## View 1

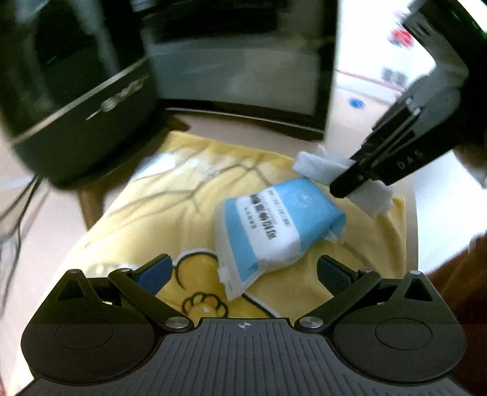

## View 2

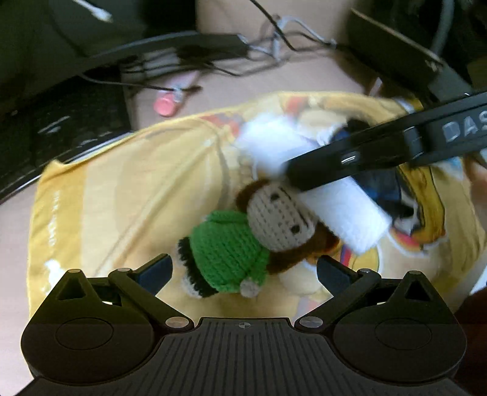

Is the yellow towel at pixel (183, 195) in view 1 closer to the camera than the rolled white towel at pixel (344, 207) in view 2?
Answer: no
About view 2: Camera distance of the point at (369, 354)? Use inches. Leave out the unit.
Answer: 1.6
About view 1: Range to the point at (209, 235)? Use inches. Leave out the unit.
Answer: 8.1
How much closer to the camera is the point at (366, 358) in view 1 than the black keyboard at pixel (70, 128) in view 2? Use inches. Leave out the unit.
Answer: 6.9
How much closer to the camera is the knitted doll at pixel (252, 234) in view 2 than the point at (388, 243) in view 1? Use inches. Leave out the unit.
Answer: 1.4
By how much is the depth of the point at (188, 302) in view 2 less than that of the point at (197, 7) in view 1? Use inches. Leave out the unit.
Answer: 1.8
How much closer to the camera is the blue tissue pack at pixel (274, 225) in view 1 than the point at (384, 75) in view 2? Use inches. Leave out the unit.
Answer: 5.1
